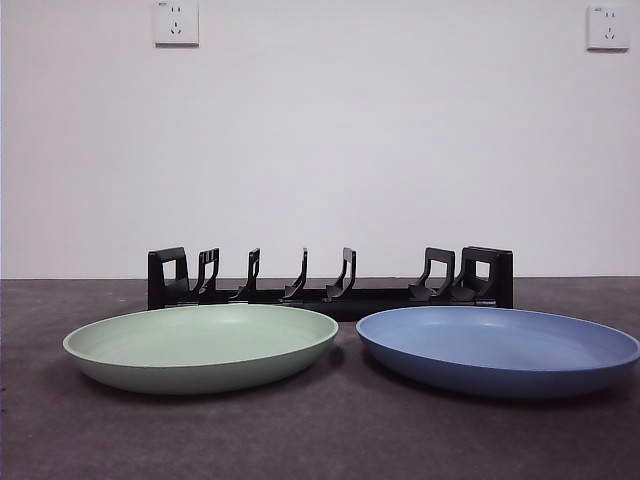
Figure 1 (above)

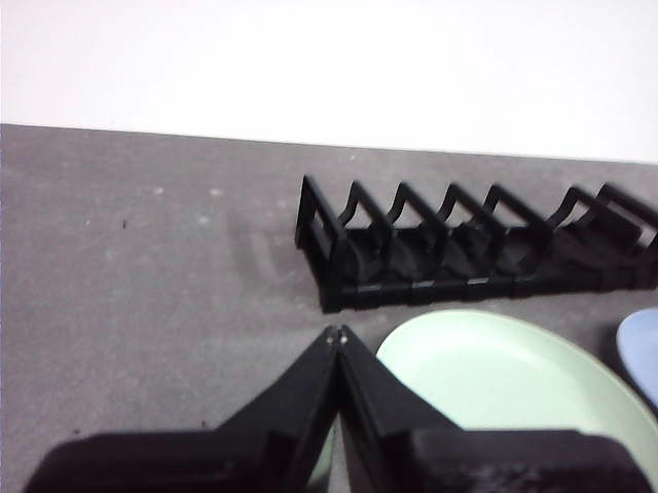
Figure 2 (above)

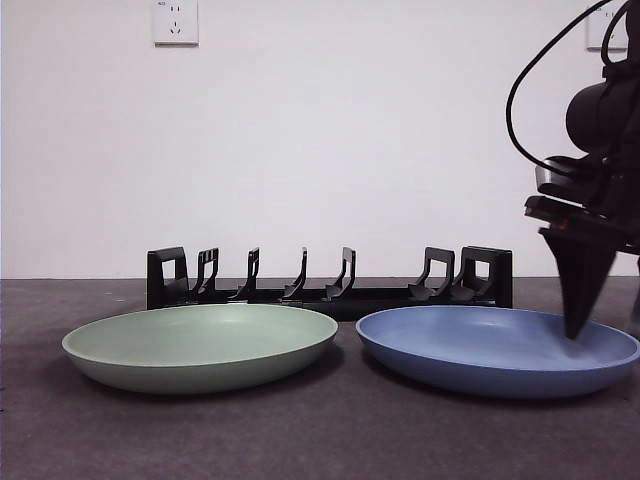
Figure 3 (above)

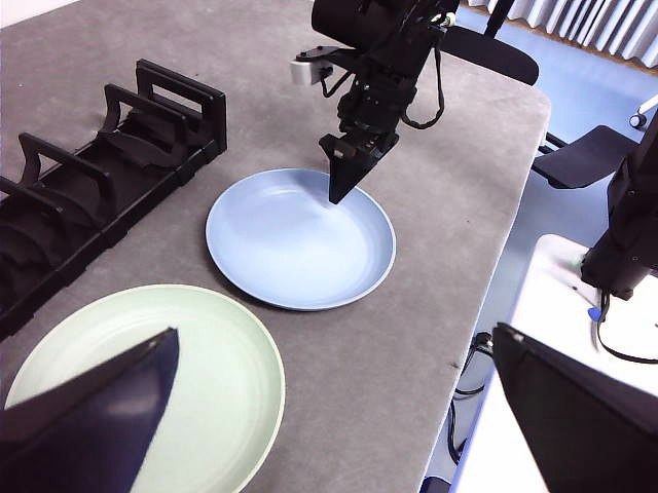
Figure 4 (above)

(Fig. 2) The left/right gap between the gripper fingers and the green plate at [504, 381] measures 13.0 centimeters right.
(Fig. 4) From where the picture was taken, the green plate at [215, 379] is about 39.4 centimeters away.
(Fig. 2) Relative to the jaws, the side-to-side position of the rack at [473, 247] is 14.5 centimeters right.
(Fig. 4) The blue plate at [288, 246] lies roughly 37.9 centimeters from the fingertips.
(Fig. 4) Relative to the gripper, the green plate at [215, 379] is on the left.
